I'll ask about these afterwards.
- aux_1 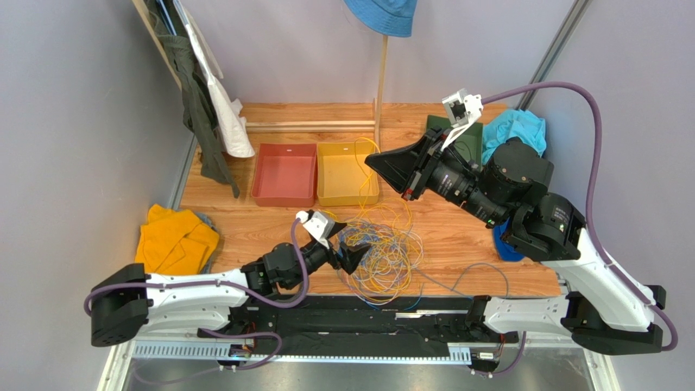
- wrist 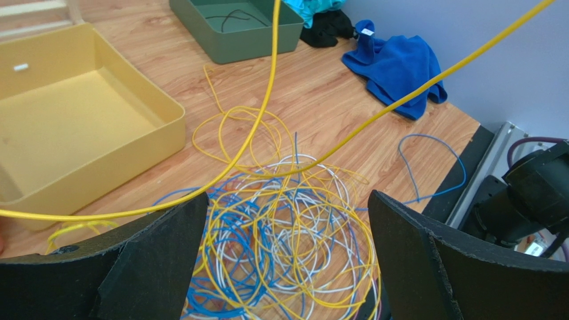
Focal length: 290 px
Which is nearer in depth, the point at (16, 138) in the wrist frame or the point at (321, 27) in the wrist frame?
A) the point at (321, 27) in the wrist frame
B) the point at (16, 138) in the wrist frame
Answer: B
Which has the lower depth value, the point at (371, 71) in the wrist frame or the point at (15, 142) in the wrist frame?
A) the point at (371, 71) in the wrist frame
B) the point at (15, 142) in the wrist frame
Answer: B
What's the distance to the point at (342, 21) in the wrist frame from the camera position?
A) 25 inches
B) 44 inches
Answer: A
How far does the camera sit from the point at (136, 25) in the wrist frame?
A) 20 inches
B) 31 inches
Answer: A
